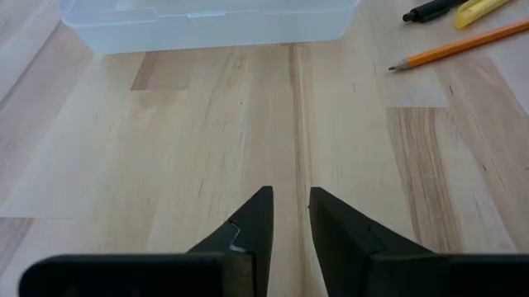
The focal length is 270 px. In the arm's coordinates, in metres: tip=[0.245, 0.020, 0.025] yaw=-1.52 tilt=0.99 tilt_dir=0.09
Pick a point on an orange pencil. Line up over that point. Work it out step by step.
Orange pencil: at (488, 37)
Spot straight below the gripper: (290, 228)
Offset right in the picture ≈ 0.158 m
Offset up in the picture ≈ 0.142 m
Picture right, in the arm's axes = (cos(yaw), sin(yaw)) = (cos(-1.52), sin(-1.52)) = (0.051, -0.999)
Picture up, in the arm's axes = (-sin(yaw), cos(yaw)) = (0.999, 0.051)
Move = offset right * picture right + offset up * picture up = 0.158 * (0.051, -0.999) + 0.142 * (0.999, 0.051) = (0.150, -0.151) m
New position = tip + move = (0.245, 0.020) + (0.150, -0.151) = (0.395, -0.131) m
Length of the move = sqrt(0.150^2 + (-0.151)^2) = 0.213 m
Lined up before the move (within 0.02 m)? 0.213 >= 0.02, so no
